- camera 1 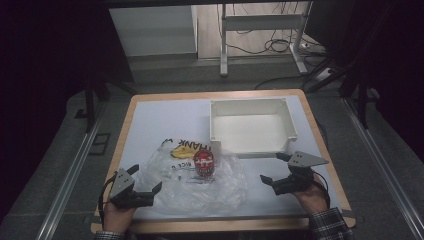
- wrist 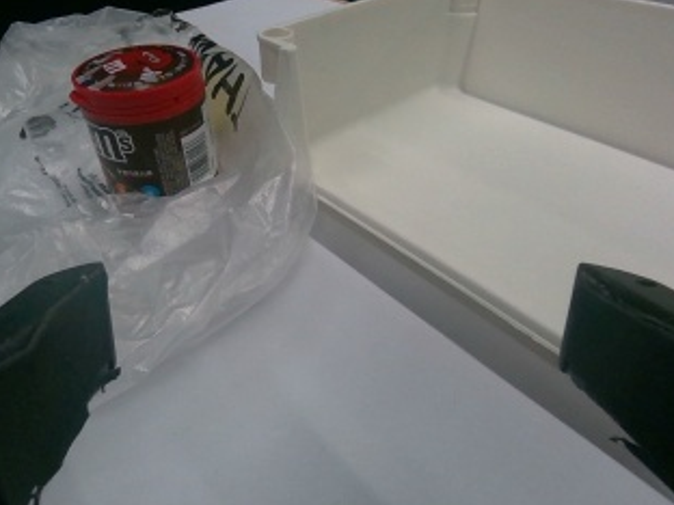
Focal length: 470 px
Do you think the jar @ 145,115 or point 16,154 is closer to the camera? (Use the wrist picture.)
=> the jar @ 145,115
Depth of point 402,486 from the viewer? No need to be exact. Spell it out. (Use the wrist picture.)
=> sixteen centimetres
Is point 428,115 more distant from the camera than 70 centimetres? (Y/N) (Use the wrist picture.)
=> N
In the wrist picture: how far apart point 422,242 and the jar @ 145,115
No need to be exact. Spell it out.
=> fifteen centimetres
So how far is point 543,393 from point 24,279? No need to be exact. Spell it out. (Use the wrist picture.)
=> twenty-one centimetres
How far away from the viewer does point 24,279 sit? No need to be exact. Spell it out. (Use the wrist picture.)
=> eighteen centimetres
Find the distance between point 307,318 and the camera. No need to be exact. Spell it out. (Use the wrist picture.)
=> twenty-one centimetres
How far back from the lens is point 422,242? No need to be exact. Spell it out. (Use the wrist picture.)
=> twenty-five centimetres
